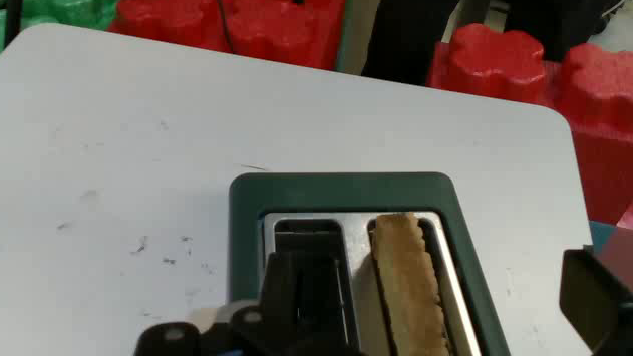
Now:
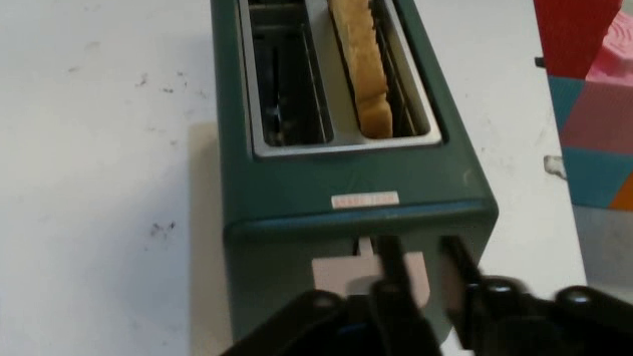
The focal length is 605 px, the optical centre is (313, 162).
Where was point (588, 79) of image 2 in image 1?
[619, 225]
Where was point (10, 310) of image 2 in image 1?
out of view
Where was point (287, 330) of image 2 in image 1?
out of view
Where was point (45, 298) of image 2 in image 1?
out of view
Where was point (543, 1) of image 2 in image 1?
[578, 146]
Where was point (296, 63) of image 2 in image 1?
[324, 287]
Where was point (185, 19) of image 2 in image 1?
[196, 167]
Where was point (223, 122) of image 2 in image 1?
out of view
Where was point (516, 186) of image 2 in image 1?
out of view
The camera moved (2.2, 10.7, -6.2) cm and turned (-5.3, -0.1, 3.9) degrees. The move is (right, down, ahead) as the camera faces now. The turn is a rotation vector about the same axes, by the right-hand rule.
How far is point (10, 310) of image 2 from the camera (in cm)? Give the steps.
In image 1: out of view, so can't triangulate
Depth by eye: about 41.7 cm
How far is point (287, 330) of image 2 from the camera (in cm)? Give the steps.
In image 1: out of view, so can't triangulate
Depth by eye: about 12.3 cm
